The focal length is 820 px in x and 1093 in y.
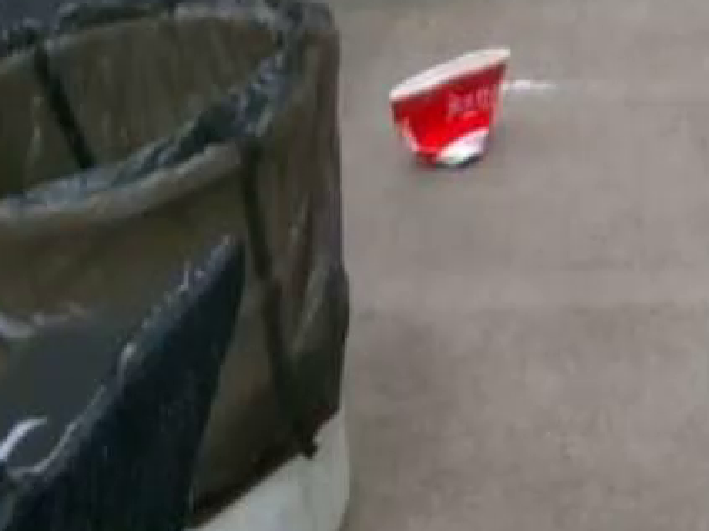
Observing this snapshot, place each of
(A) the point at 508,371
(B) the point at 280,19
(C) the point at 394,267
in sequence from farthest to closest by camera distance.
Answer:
1. (C) the point at 394,267
2. (A) the point at 508,371
3. (B) the point at 280,19

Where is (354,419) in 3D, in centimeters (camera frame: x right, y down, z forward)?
(0.2, 9.1, 65.4)

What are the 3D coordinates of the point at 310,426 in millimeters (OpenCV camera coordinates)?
(-24, 72, 501)

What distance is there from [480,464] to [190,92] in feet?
0.94

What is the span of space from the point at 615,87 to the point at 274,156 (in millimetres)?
715

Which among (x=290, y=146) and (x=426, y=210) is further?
(x=426, y=210)

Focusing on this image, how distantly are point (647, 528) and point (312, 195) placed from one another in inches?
10.49

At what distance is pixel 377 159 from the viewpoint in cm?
99.3

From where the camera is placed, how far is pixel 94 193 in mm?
383

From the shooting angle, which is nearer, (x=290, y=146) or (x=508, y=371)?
(x=290, y=146)

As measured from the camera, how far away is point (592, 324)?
68.5cm

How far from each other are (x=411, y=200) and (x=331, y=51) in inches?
16.45

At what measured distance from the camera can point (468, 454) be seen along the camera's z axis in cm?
59.6

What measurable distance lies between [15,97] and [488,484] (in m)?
0.37

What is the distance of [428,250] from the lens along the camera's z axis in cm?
82.4

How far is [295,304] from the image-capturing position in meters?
0.48

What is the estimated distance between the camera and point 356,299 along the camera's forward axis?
78.4 centimetres

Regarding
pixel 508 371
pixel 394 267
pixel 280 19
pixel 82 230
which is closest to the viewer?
pixel 82 230

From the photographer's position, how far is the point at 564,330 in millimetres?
685

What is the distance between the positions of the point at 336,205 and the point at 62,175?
207 mm

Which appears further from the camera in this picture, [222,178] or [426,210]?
[426,210]

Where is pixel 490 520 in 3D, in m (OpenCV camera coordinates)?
(0.092, 0.129, 0.544)

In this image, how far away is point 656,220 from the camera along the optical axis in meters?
0.79
